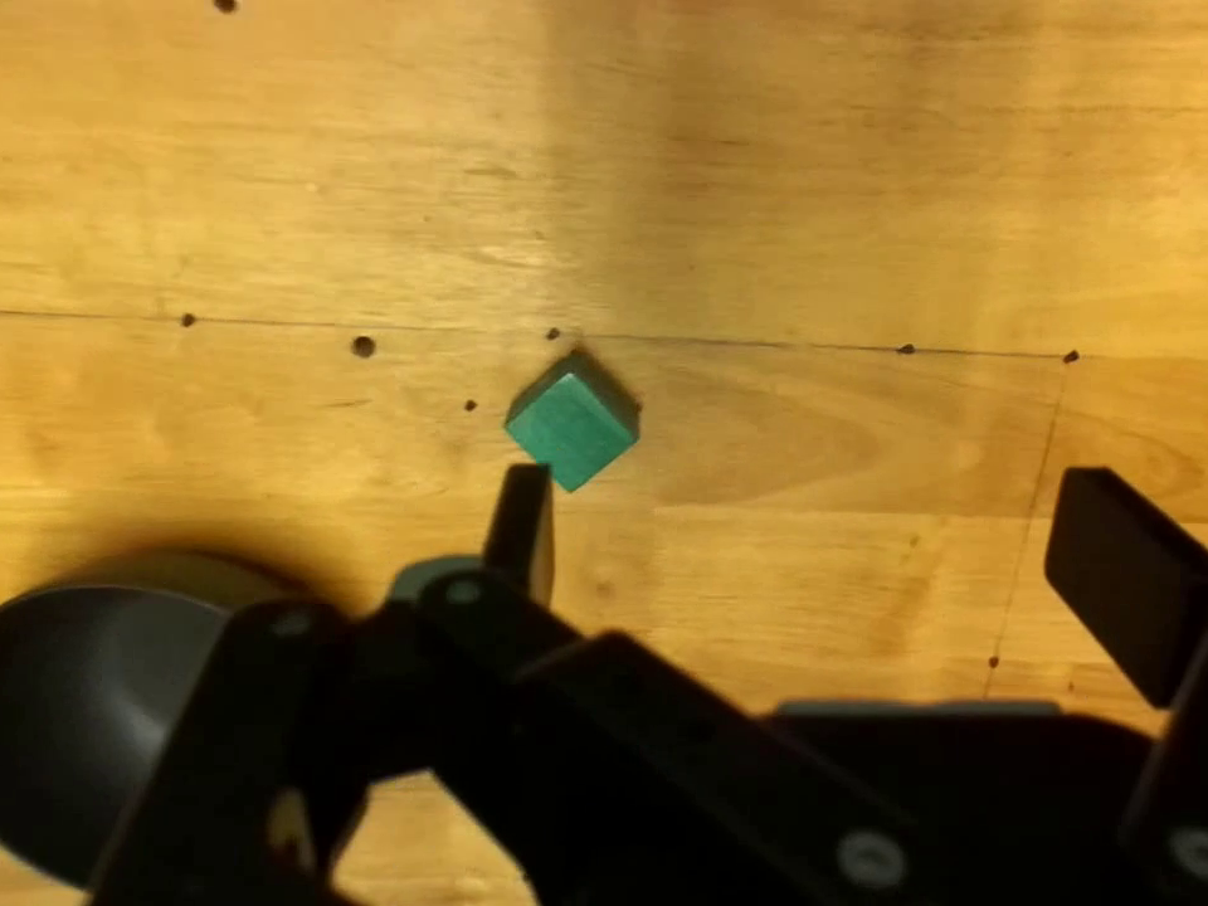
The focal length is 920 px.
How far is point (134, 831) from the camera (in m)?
0.078
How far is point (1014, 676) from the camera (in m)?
0.439
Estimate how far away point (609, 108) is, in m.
0.347
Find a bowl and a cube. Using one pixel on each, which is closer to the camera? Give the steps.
Bowl: at (72, 717), depth: about 43.7 cm
Cube: at (573, 427), depth: about 36.5 cm
Compare the depths: 36.5 < 43.7
Answer: cube
